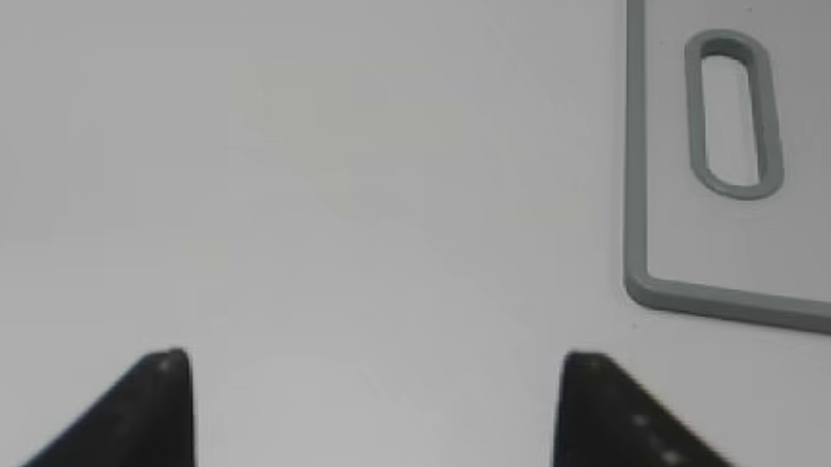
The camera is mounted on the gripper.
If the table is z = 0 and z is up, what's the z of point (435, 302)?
It's 0.0 centimeters up.
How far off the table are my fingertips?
The tips are 22.6 centimeters up.
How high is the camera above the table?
The camera is at 33.8 centimeters.
